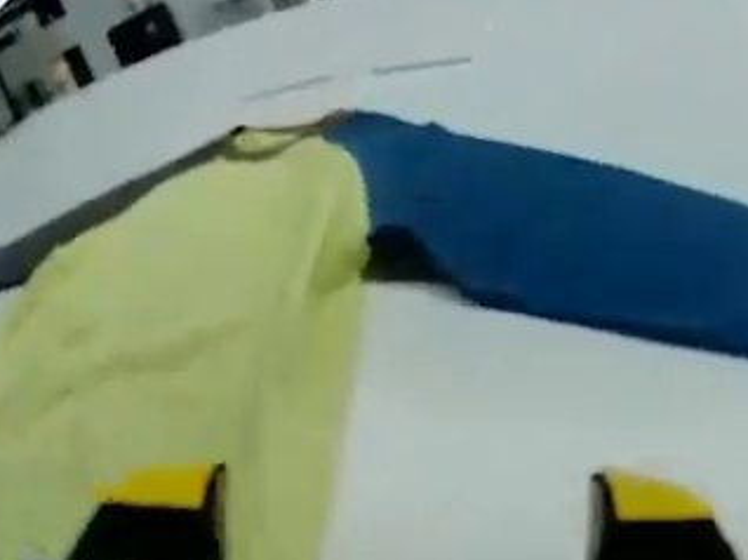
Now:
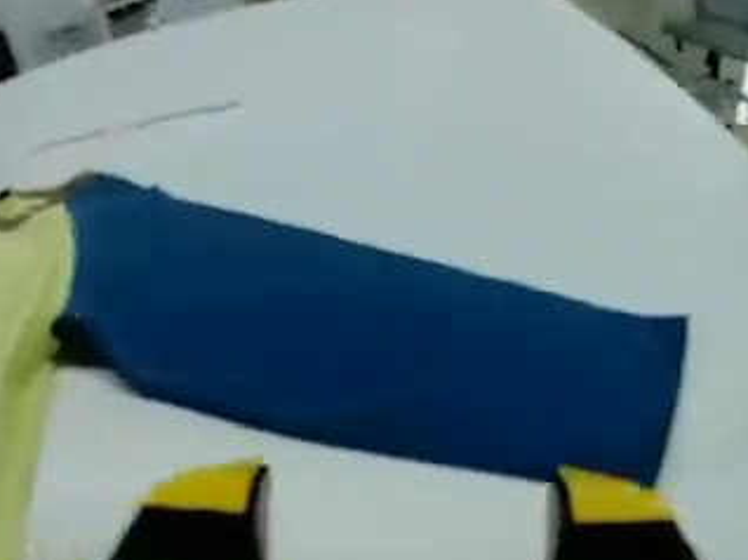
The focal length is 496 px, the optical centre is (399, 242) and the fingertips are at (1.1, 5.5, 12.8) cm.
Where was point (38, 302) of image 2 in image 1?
[331, 220]
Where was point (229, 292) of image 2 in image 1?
[550, 213]
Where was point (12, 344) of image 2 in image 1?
[309, 260]
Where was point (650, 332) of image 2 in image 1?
out of view
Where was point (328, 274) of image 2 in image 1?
[635, 201]
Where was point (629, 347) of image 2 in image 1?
out of view
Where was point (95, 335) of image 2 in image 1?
[425, 248]
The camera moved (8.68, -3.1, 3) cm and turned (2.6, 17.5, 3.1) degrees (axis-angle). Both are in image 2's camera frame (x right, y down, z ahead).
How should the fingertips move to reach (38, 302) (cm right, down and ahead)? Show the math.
Match in image 1: (331, 220)
Lens distortion: too large to triangulate
Estimated depth ≈ 23.9 cm
Right of the camera ≈ -21.6 cm
Down from the camera ≈ 3.6 cm
Offset = (right, down, depth) − fingertips = (-21.6, 3.6, 23.9) − (1.1, 5.5, 12.8) = (-22.7, -1.9, 11.1) cm
If I closed now, would that point be between the fingertips? no
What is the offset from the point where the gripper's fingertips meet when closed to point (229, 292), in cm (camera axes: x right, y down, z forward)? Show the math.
Match in image 1: (550, 213)
Lens distortion: too large to triangulate
Estimated depth ≈ 24.9 cm
Right of the camera ≈ -8.9 cm
Down from the camera ≈ 2.7 cm
Offset = (right, down, depth) − fingertips = (-8.9, 2.7, 24.9) − (1.1, 5.5, 12.8) = (-10.0, -2.8, 12.1) cm
If I closed now, would that point be between the fingertips? no
